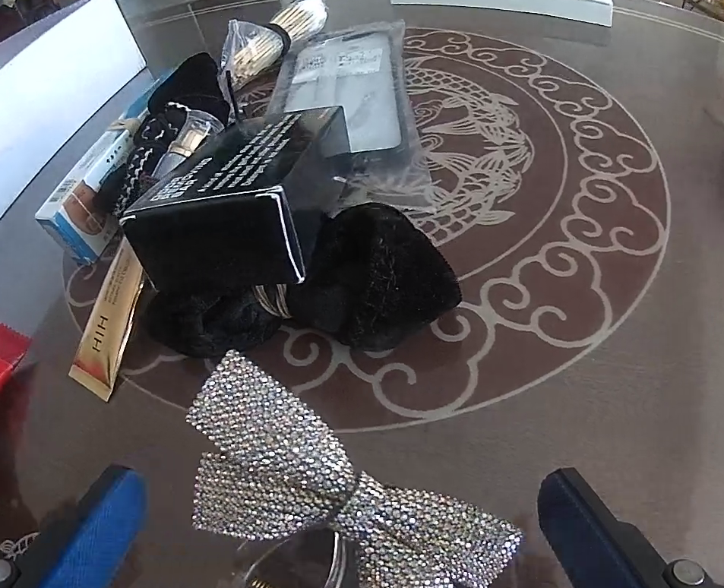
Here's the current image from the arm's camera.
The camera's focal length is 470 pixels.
Of the spot at (456,324) and the spot at (232,453), the lower depth value goes to the spot at (232,453).
In this image, the depth of the spot at (94,241) is roughly 23.1 cm.
The photo places the spot at (649,334) at a depth of 15.6 cm.
Of the spot at (278,367) and the spot at (405,285), the camera is closer to the spot at (405,285).
The direct distance between the spot at (703,137) and the spot at (456,324) works out to 21.2 cm.
